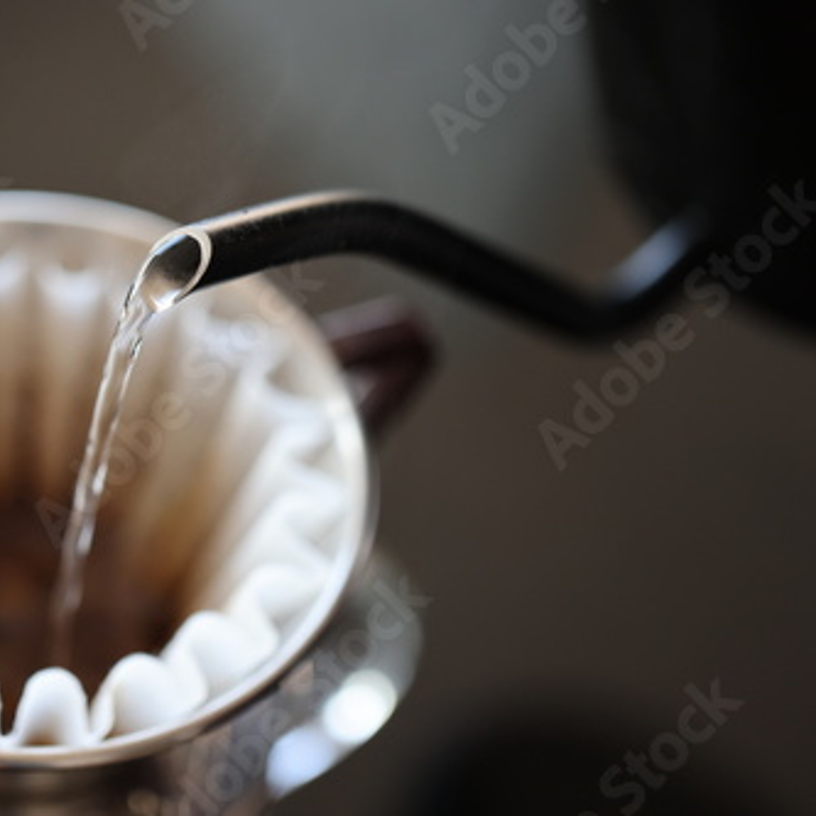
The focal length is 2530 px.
**Question:** Tell which is farther away: point <471, 55> or the white paper filter at <11, 434>.
**Answer:** Point <471, 55>.

**Question:** What depth does the camera see the curved metal spout at <434, 256> at?
**Answer:** 36.2 cm.

**Question:** Give me the direct distance from the curved metal spout at <434, 256> to the white paper filter at <11, 434>.
**Answer:** 8.1 cm.

**Question:** What's the z-distance of point <743, 459> from the camera?
**Answer:** 45.8 cm.

**Question:** Work out how far point <136, 84> is from point <471, 55>.
**Answer:** 6.6 cm.

**Question:** distance camera point <290, 136>
**Answer:** 47.6 cm.

**Question:** Find the depth of point <136, 84>.
**Answer:** 47.6 cm.

